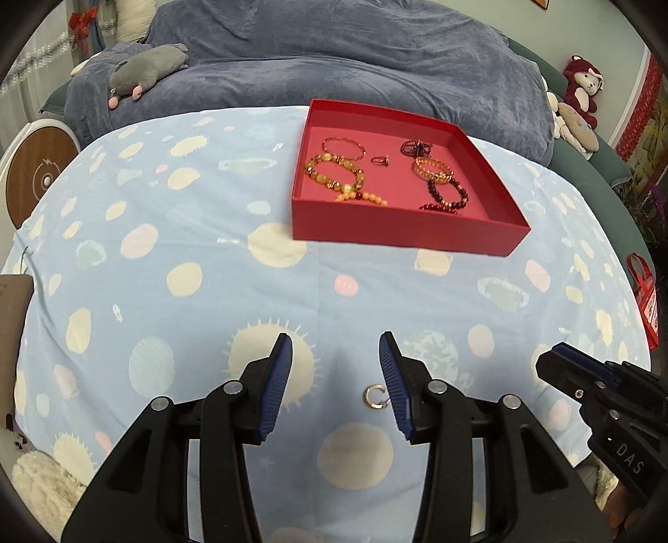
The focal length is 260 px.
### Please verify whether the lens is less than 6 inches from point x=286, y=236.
no

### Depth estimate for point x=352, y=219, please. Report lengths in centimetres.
20.4 centimetres

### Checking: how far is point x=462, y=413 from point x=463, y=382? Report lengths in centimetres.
13.3 centimetres

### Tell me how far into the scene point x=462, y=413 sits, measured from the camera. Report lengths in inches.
2.4 inches

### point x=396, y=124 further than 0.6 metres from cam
no

